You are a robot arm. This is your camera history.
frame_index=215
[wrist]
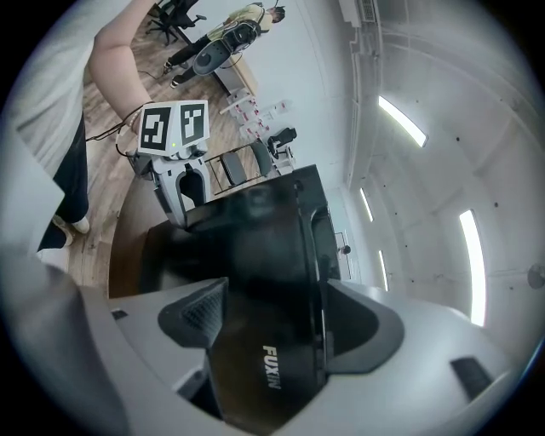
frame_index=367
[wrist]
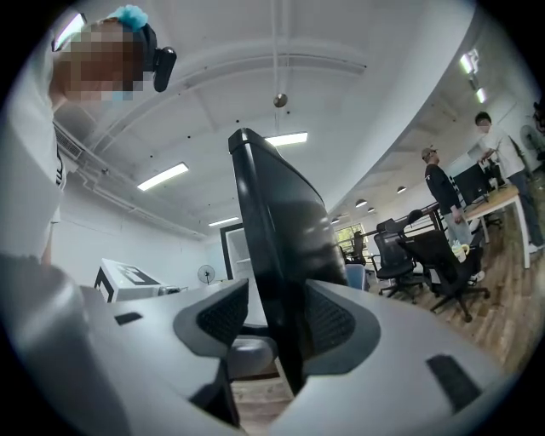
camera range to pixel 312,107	224 centimetres
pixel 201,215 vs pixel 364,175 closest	Pixel 364,175
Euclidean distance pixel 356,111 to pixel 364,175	141 centimetres
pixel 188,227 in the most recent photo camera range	451 centimetres
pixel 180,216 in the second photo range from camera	417 centimetres
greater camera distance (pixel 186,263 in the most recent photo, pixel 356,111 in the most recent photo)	Pixel 186,263 in the most recent photo
